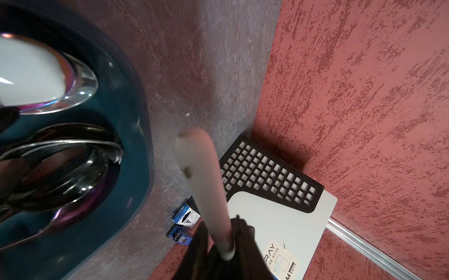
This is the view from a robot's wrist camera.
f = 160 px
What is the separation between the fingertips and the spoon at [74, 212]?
115 millimeters away.

